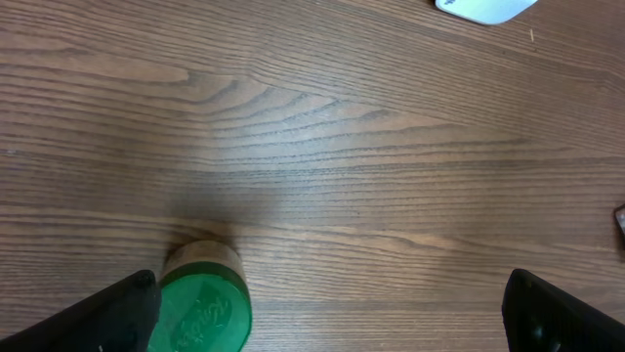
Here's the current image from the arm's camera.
- Less than 20 centimetres from the camera: is that where the surface at (520, 309) is?
- Yes
- Less than 34 centimetres from the camera: is that where the surface at (8, 181) is?
- Yes
- Less than 10 centimetres from the camera: is that where the surface at (142, 98) is?
- No
- Less than 80 centimetres from the camera: is that where the surface at (569, 173) is?
- Yes
